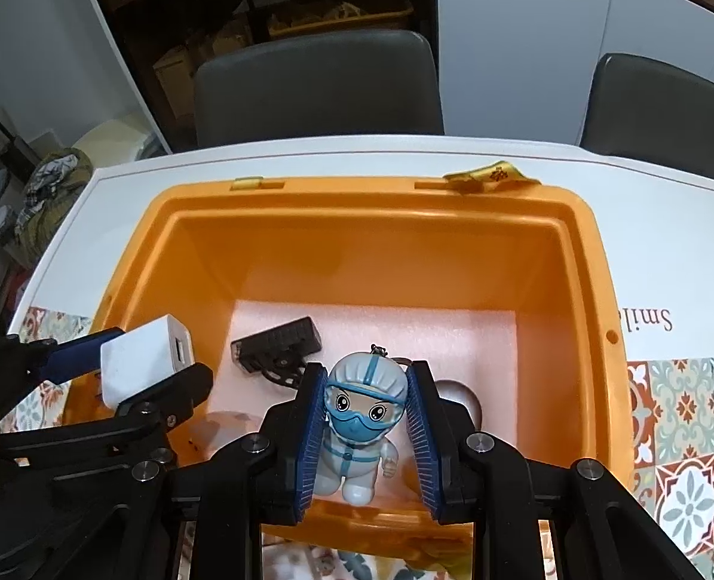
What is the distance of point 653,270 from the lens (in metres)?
0.308

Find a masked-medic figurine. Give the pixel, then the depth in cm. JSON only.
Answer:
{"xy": [361, 425], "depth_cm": 10.3}

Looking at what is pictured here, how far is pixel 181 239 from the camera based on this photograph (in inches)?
9.94

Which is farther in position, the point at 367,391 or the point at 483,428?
the point at 483,428

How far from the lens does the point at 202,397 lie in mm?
154

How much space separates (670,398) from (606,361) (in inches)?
8.50

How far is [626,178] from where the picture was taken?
0.377 m

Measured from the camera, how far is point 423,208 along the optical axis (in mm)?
212

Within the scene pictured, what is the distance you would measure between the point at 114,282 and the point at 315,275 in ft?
0.493

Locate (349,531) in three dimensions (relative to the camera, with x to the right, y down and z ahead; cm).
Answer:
(-0.3, 9.5, 12.2)

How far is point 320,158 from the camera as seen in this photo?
1.493 ft

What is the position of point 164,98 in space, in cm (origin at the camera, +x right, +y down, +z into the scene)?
(-62.2, -60.7, 94.6)

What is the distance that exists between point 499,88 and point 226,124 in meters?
0.615

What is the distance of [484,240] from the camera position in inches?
8.73

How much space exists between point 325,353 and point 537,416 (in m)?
0.174

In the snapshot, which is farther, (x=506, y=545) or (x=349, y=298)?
(x=349, y=298)

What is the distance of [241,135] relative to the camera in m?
0.523
